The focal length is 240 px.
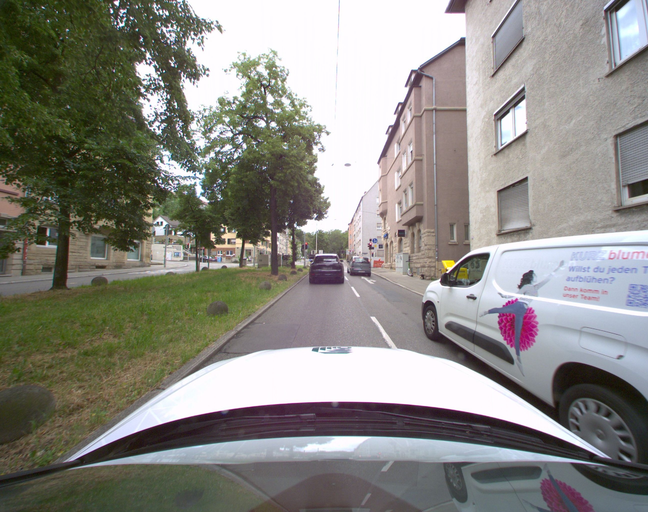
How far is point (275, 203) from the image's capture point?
15.2 metres

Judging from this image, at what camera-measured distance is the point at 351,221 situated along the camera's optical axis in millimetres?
74026

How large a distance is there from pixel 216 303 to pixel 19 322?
305 cm

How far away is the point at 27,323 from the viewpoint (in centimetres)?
411

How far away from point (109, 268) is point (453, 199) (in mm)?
27308

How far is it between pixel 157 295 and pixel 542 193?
11.8 meters

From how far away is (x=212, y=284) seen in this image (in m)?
9.41

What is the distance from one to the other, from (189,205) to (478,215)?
1603cm

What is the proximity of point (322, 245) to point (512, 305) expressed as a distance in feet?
237

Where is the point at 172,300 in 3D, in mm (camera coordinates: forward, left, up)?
(6635, 4272, -1239)

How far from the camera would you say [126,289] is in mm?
8207

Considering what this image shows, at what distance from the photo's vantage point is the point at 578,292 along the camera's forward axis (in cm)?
200

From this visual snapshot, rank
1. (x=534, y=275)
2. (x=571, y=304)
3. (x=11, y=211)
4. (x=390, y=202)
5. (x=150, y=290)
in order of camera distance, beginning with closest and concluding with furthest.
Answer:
(x=571, y=304), (x=534, y=275), (x=150, y=290), (x=11, y=211), (x=390, y=202)

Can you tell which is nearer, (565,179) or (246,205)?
(565,179)

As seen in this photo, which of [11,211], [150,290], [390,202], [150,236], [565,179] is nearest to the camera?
[565,179]

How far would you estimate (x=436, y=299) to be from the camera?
14.6ft

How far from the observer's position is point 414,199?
57.8ft

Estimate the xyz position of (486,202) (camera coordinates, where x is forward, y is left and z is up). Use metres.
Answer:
(10.19, -6.63, 2.17)

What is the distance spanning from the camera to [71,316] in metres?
4.68

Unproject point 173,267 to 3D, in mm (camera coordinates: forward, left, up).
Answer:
(25012, 16004, -1302)

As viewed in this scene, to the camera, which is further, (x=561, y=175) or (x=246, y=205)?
(x=246, y=205)

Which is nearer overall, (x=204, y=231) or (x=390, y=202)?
(x=204, y=231)

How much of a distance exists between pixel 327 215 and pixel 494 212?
46.3ft
